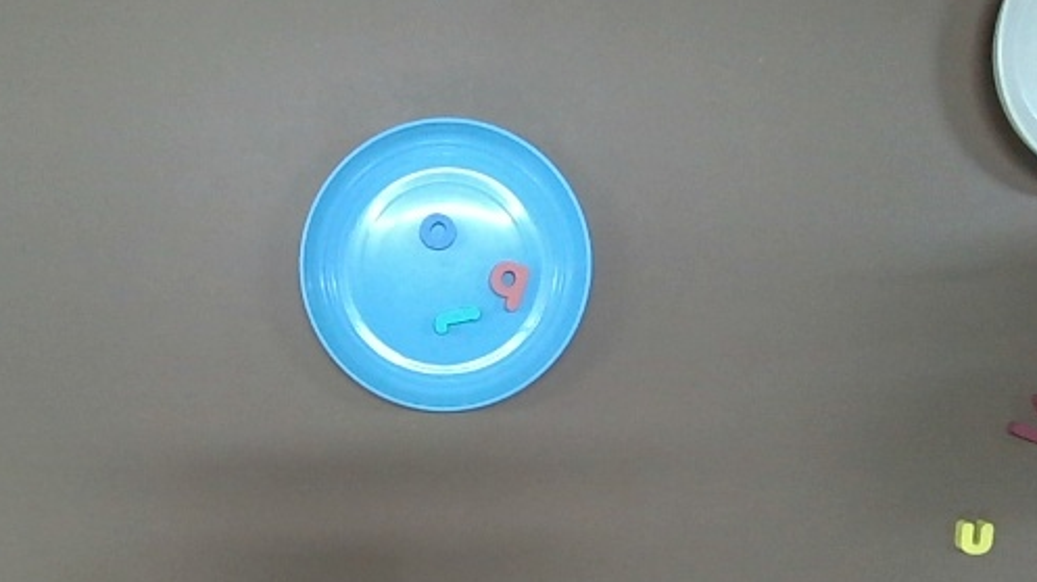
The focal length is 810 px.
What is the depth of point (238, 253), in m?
0.573
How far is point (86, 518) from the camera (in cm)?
59.7
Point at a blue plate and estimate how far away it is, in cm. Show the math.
Position in the image: (447, 261)
Edges: (301, 264), (591, 264)
Size in the image = 591 − 301 = 290 px
Actual size ≈ 19.7 cm
Distance = focal length × actual size ÷ size in the image = 810 × 19.7 ÷ 290 = 55.0 cm
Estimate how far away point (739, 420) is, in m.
0.585
